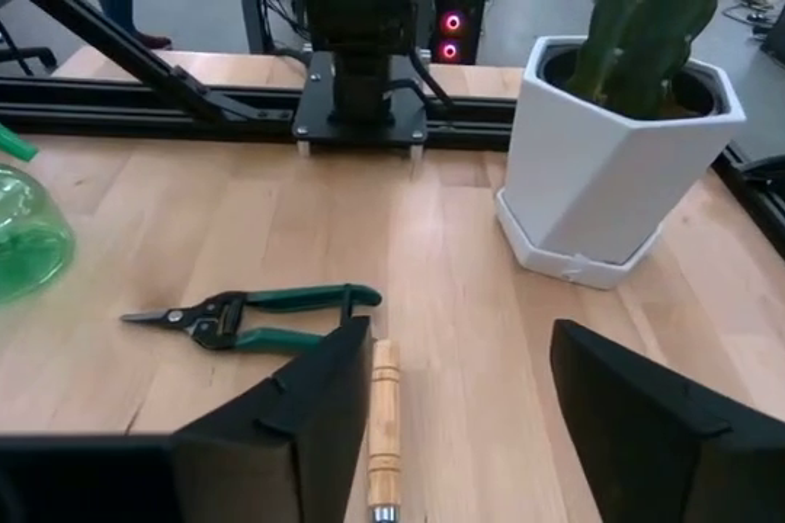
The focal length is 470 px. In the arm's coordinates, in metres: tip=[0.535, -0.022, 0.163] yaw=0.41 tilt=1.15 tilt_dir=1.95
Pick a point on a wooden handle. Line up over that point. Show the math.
Wooden handle: pixel (384, 387)
Going straight down, the gripper lands: below the picture
Error right in the picture ~ -0.024 m
Error up in the picture ~ 0.076 m
Picture right, in the arm's axes = (cos(yaw), sin(yaw)) = (cos(0.41), sin(0.41)) = (0.917, 0.399)
Picture up, in the arm's axes = (-sin(yaw), cos(yaw)) = (-0.399, 0.917)
Move = error right * picture right + error up * picture up = -0.024 * (0.917, 0.399) + 0.076 * (-0.399, 0.917) = (-0.052, 0.060) m
New position = tip + move = (0.535, -0.022) + (-0.052, 0.060) = (0.483, 0.038) m
Distance to move = sqrt((-0.052)**2 + 0.060**2) = 0.079 m
Lined up before the move (within 0.02 m)? 0.079 >= 0.02, so no
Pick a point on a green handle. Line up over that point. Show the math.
Green handle: pixel (303, 298)
Going straight down, the gripper lands: below the picture
Error right in the picture ~ -0.081 m
Error up in the picture ~ 0.141 m
Picture right, in the arm's axes = (cos(yaw), sin(yaw)) = (cos(0.41), sin(0.41)) = (0.917, 0.399)
Picture up, in the arm's axes = (-sin(yaw), cos(yaw)) = (-0.399, 0.917)
Move = error right * picture right + error up * picture up = -0.081 * (0.917, 0.399) + 0.141 * (-0.399, 0.917) = (-0.131, 0.097) m
New position = tip + move = (0.535, -0.022) + (-0.131, 0.097) = (0.404, 0.075) m
Distance to move = sqrt((-0.131)**2 + 0.097**2) = 0.163 m
Lined up before the move (within 0.02 m)? 0.163 >= 0.02, so no
